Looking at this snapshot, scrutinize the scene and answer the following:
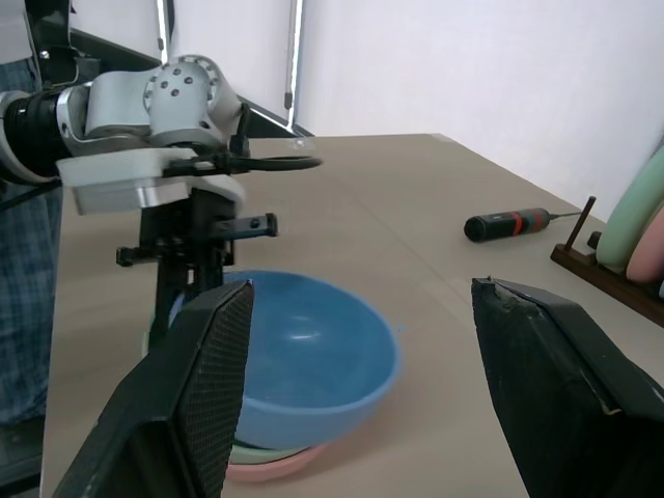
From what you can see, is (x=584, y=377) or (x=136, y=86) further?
(x=136, y=86)

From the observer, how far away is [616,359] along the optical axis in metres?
0.06

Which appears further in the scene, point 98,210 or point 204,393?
point 98,210

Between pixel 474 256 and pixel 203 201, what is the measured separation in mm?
396

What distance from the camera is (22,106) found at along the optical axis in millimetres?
283

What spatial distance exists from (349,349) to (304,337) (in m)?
0.04

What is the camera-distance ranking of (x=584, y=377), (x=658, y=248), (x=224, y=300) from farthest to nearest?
(x=658, y=248), (x=224, y=300), (x=584, y=377)

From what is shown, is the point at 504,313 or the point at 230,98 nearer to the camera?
the point at 504,313

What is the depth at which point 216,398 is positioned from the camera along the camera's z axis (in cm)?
7.2

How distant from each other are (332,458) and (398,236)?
337 mm

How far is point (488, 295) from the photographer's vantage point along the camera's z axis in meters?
0.09

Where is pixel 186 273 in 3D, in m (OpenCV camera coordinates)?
(-0.091, 0.015, 0.265)

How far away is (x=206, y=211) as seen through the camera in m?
0.26

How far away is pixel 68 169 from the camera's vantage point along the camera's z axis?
0.721 ft

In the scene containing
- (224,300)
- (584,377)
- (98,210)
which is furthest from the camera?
(98,210)

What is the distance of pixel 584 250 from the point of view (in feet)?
1.95

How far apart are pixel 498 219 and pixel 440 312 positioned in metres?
0.21

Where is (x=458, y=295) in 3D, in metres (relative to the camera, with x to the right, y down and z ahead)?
(0.150, 0.052, 0.465)

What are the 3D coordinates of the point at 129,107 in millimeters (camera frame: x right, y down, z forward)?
(-132, -95, 271)

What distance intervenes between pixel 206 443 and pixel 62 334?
0.34 m

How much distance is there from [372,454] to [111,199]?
0.762ft

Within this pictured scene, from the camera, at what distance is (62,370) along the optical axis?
1.026 feet

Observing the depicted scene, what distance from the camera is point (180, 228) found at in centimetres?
26.0
